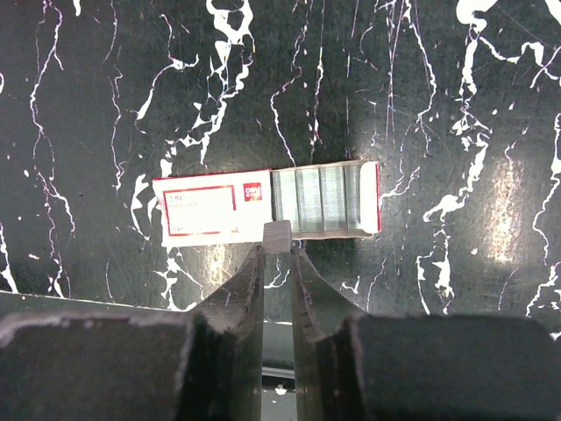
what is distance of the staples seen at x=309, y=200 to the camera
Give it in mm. The staples seen at x=309, y=200 sits about 190 millimetres away.
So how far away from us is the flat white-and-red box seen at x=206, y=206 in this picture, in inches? Roughly 7.5 inches.
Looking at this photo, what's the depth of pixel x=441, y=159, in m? 0.183 metres from the camera.
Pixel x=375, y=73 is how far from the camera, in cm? That's 18.1 centimetres.
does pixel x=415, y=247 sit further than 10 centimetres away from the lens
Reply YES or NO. YES
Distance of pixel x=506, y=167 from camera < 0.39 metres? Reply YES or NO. YES
